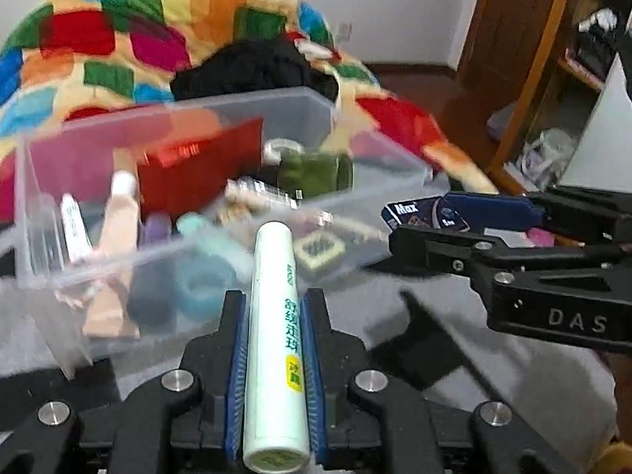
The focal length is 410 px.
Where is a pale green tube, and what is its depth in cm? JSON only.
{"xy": [274, 419], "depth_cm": 7.9}
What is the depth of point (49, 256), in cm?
24.2
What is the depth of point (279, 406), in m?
0.082
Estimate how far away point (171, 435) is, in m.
0.065
